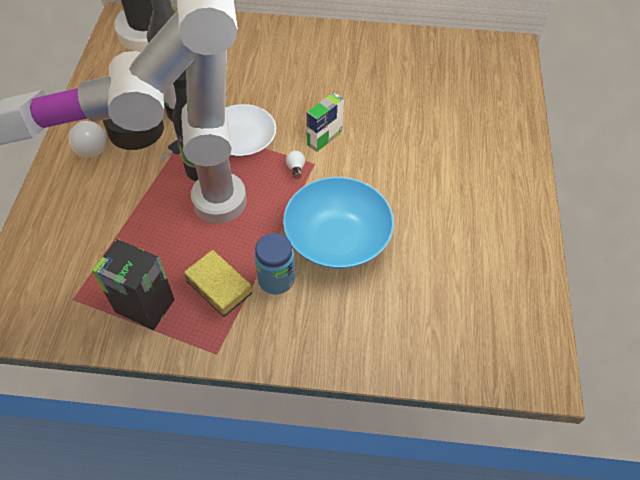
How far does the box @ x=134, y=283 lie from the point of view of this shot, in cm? 91.3
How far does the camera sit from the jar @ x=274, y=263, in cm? 97.5
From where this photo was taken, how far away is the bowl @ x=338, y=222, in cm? 113.3
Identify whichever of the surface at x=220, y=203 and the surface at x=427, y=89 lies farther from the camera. surface at x=427, y=89
